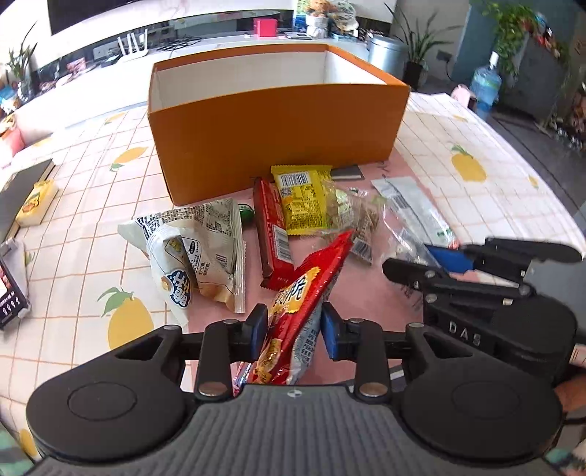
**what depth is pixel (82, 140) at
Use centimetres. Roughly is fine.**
36 cm

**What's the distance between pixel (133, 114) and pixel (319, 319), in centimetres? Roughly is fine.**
51 cm

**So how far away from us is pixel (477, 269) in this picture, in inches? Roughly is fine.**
7 in

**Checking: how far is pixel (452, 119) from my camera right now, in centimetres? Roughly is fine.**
49 cm

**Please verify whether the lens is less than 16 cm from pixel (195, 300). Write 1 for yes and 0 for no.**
0

